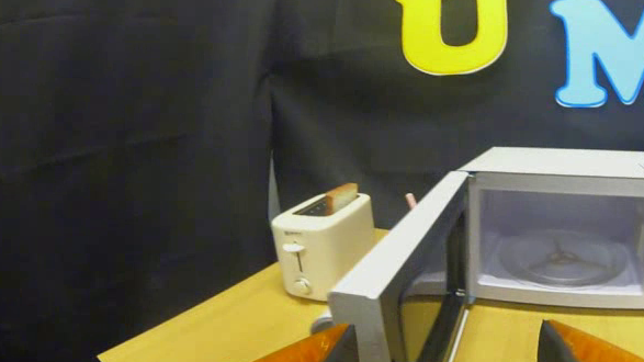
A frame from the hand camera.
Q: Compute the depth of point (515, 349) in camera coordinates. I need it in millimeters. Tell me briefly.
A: The camera's distance to point (515, 349) comes out to 359 millimetres.
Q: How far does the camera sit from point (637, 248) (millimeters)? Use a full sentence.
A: From where the picture was taken, point (637, 248) is about 372 millimetres away.
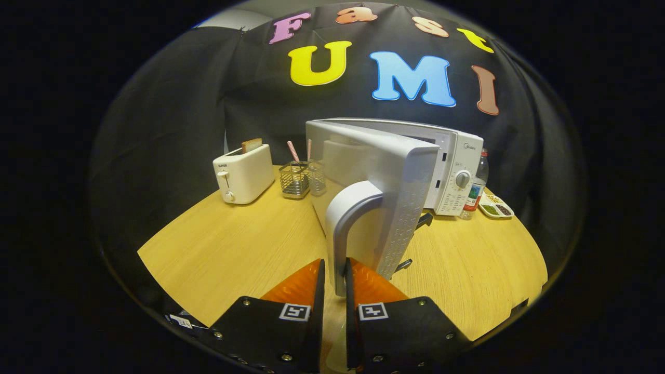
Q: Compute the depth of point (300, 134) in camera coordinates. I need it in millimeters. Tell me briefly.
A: The camera's distance to point (300, 134) comes out to 730 millimetres.
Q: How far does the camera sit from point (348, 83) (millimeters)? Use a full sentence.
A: From where the picture was taken, point (348, 83) is about 566 millimetres away.
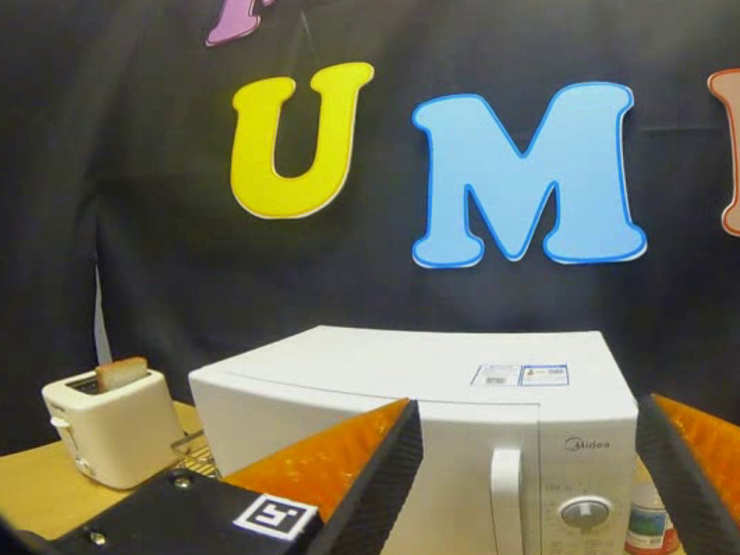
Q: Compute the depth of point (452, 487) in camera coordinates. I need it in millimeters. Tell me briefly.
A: The camera's distance to point (452, 487) comes out to 318 millimetres.
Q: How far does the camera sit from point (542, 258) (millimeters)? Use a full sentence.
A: From where the picture was taken, point (542, 258) is about 616 millimetres away.
